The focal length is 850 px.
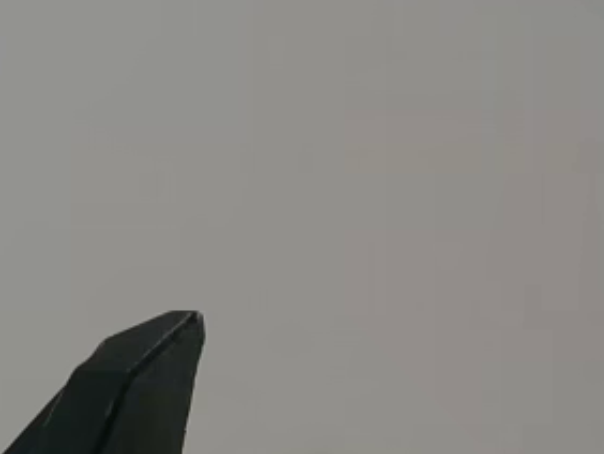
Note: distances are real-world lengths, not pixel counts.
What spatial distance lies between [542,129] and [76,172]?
4.85 inches

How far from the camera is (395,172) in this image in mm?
214

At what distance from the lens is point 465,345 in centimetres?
17.9

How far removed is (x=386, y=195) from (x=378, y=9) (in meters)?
0.083

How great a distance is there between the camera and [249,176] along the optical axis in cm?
21.5

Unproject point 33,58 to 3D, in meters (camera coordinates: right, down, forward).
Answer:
(-0.078, -0.049, 0.250)

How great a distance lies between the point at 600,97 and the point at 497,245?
0.226 ft

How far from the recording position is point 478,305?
186mm

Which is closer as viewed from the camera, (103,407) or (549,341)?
(103,407)

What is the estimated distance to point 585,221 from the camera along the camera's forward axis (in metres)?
0.204

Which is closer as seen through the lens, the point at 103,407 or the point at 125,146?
the point at 103,407

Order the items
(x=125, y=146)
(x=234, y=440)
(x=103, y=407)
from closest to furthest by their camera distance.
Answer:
1. (x=103, y=407)
2. (x=234, y=440)
3. (x=125, y=146)

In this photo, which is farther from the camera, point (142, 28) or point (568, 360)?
point (142, 28)

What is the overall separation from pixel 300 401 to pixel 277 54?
0.383 ft

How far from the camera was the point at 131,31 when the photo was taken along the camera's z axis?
260mm

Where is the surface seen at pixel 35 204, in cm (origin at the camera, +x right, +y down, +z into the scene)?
(-6.5, -0.5, 20.9)

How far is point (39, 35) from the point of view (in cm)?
25.8

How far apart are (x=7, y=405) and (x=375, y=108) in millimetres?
122

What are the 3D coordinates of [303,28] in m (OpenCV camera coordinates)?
(0.000, -0.060, 0.258)

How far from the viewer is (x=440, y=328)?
7.17 inches

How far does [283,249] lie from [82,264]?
0.046 meters

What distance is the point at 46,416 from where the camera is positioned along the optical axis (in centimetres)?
9.3

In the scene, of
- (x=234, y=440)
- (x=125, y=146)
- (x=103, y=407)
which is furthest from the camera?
(x=125, y=146)
